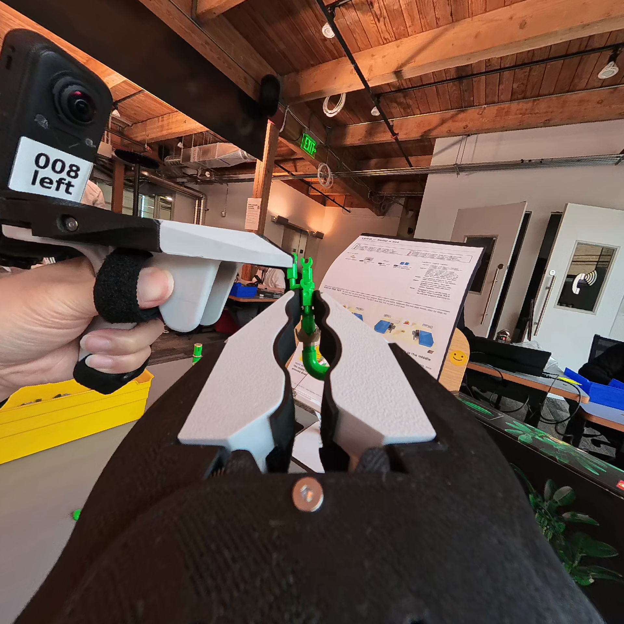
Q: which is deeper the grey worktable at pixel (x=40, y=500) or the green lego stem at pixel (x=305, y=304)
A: The grey worktable.
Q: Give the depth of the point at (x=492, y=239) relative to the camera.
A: 3.602 m.
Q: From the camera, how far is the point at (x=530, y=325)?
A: 3.318 m.
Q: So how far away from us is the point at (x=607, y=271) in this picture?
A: 3.155 m.
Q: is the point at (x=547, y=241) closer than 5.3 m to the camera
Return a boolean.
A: True
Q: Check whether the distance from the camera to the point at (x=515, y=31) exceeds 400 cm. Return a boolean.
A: False
